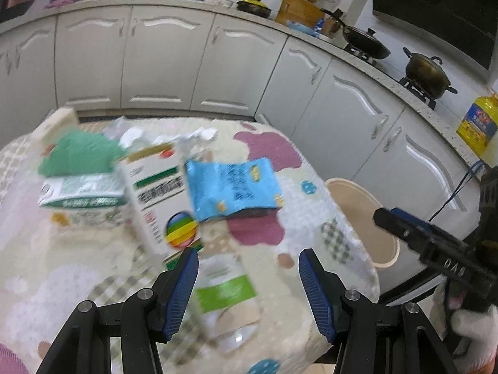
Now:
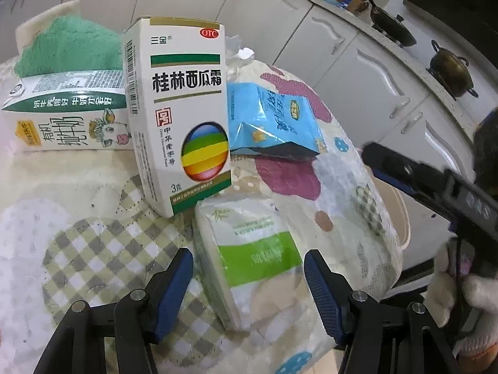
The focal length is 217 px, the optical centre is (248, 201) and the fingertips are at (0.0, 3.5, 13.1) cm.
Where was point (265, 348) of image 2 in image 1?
[235, 354]
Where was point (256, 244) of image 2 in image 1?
[221, 285]
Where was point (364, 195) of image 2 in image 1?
[330, 230]
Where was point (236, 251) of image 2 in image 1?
[207, 291]
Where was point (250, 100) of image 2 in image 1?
[214, 179]
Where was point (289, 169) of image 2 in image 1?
[255, 222]
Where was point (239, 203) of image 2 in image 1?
[209, 259]
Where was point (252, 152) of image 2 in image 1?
[221, 217]
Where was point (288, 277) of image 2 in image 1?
[245, 306]
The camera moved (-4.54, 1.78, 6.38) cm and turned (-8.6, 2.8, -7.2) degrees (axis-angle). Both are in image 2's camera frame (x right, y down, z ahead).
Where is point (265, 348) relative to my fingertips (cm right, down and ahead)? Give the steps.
Match in image 1: (235, 354)
Lens distortion: too large to triangulate
Estimated depth: about 11.3 cm
Right of the camera: about 1.1 cm
Down from the camera: about 9.2 cm
Offset = (right, down, depth) - fingertips = (1.1, 9.2, 11.3) - (0.0, 3.5, 13.1) = (1.1, 5.7, -1.8) cm
If I closed now, would that point be between the fingertips? no
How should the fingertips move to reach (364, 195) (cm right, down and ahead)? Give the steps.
Match in image 1: (330, 230)
Lens distortion: too large to triangulate
Estimated depth: about 24.9 cm
Right of the camera: about 14.8 cm
Down from the camera: about -0.9 cm
Offset = (right, down, depth) - fingertips = (14.8, -0.9, 24.9) - (0.0, 3.5, 13.1) = (14.8, -4.4, 11.8) cm
If I closed now, would that point be between the fingertips? no
